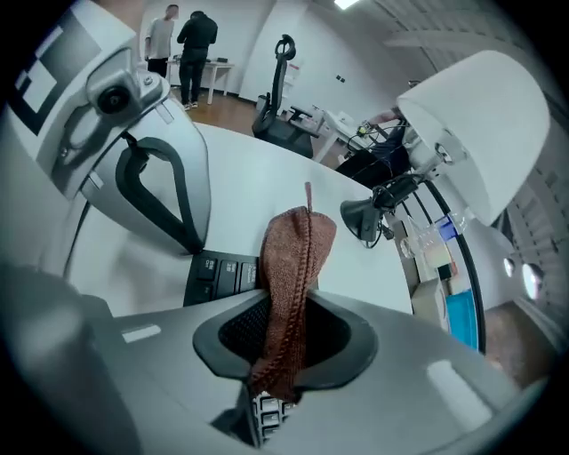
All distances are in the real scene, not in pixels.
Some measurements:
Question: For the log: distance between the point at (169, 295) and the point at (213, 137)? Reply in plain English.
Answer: Just about 27.0 cm.

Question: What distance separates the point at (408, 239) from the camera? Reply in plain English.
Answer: The camera is 31.2 cm from the point at (408, 239).

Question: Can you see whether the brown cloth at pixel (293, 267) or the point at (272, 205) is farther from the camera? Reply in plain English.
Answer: The point at (272, 205) sits farther back.

